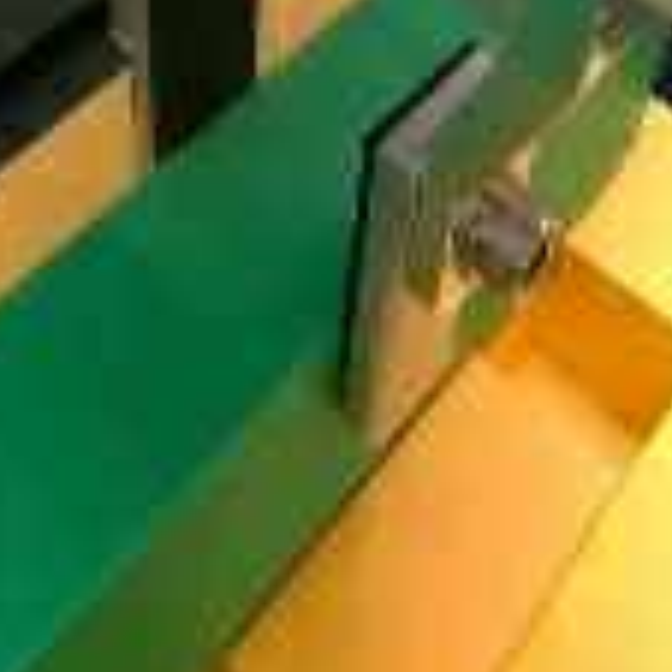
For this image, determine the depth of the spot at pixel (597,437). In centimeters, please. 21.1 cm.
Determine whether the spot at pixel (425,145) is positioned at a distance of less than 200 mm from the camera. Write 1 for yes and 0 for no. 1
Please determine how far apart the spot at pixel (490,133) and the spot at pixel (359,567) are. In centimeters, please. Close to 6.9 cm.
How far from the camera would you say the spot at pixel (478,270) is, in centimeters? It's about 11.3 cm away.
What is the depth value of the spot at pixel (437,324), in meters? About 0.131 m.
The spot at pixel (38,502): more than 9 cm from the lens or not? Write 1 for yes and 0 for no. 1
